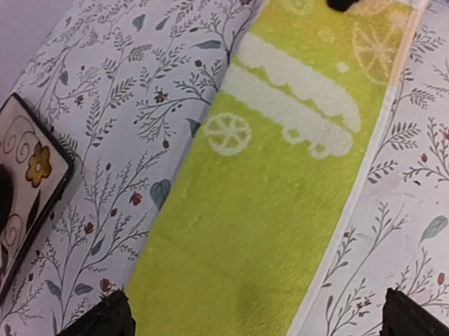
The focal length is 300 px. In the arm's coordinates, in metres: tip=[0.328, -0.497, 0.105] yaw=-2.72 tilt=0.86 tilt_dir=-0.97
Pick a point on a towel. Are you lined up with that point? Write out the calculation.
Towel: pixel (247, 231)
Where the gripper would land if it went straight down: (287, 295)
Error right in the picture ≈ -0.026 m
Error up in the picture ≈ 0.043 m
Picture right, in the arm's axes = (cos(yaw), sin(yaw)) = (cos(-2.72), sin(-2.72)) = (-0.912, -0.409)
Picture up, in the arm's axes = (-sin(yaw), cos(yaw)) = (0.409, -0.912)
Move = error right × picture right + error up × picture up = -0.026 × (-0.912, -0.409) + 0.043 × (0.409, -0.912) = (0.041, -0.029) m
Target = tip + move = (0.328, -0.497) + (0.041, -0.029) = (0.369, -0.526) m
Length of the move = √(0.041² + (-0.029)²) = 0.050 m
Lined up (within 0.02 m)? 0.050 ≥ 0.02, so no
